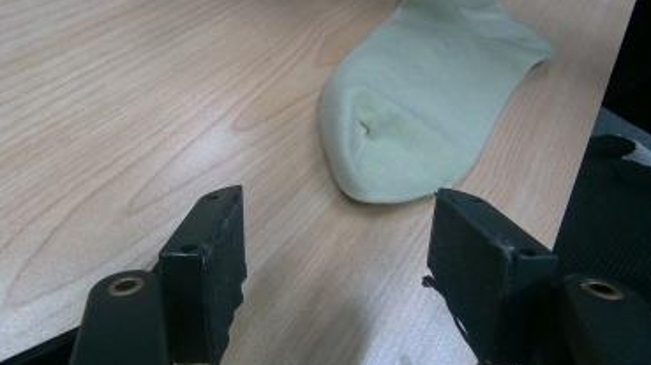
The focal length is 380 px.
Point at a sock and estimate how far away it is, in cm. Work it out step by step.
Pixel: (419, 89)
Edges: (363, 43), (480, 147)
Apparent size = √((480 - 363)² + (147 - 43)²) = 157 px
Actual size ≈ 7.9 cm
Depth = focal length × actual size / apparent size = 380 × 7.9 / 157 = 19.1 cm
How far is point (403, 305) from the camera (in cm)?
12.4
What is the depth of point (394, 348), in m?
0.116
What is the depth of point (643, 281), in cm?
19.0
